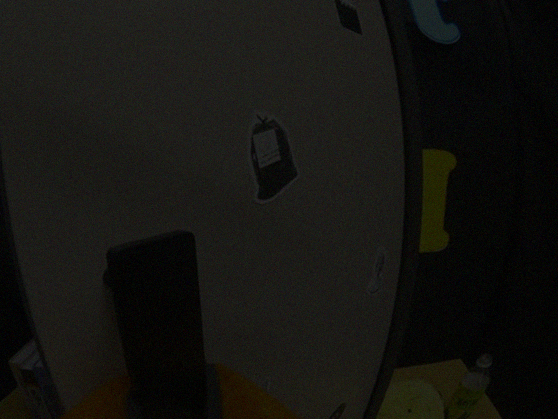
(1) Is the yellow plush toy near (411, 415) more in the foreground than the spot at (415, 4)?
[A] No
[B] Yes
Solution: [B] Yes
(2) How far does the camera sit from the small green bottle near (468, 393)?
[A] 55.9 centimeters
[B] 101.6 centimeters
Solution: [A] 55.9 centimeters
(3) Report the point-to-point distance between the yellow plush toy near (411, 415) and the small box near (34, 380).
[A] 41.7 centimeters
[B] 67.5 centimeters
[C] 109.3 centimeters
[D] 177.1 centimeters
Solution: [B] 67.5 centimeters
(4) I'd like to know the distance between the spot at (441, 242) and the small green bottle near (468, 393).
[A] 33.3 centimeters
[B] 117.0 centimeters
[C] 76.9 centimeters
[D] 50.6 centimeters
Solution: [D] 50.6 centimeters
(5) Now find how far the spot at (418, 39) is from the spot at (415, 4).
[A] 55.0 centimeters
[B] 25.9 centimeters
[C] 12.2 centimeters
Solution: [C] 12.2 centimeters
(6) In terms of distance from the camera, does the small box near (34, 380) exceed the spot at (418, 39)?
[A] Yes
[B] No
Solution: [B] No
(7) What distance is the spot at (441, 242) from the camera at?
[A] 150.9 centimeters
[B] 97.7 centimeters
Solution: [B] 97.7 centimeters
